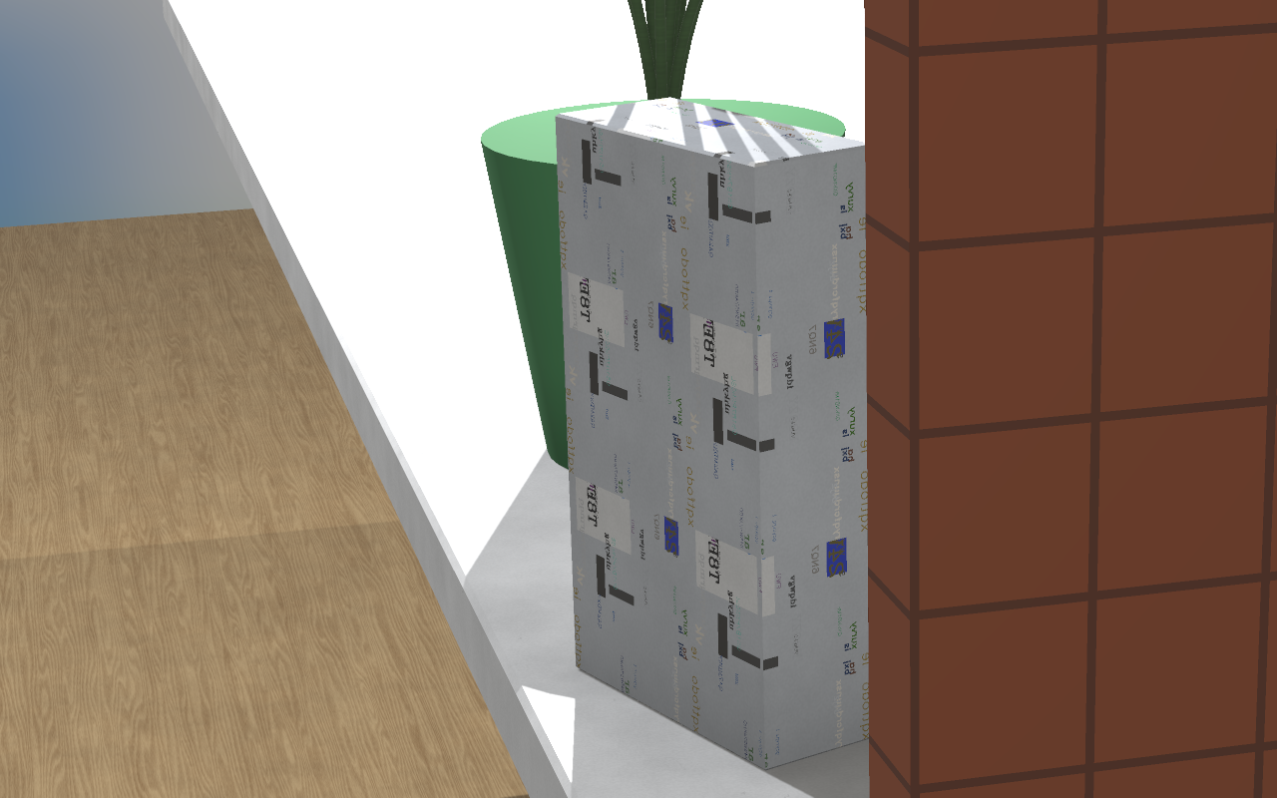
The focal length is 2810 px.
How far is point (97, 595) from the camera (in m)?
3.369
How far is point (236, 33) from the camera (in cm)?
208.0
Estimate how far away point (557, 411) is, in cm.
102.2
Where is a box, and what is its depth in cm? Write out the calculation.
Location: (718, 420)
Edge pixels: (709, 107), (720, 745)
Apparent size = sqrt((720 - 709)**2 + (745 - 107)**2) = 638 px
Physical size ~ 17.8 cm
Depth = focal length * physical size / apparent size = 2810 * 17.8 / 638 = 78.4 cm
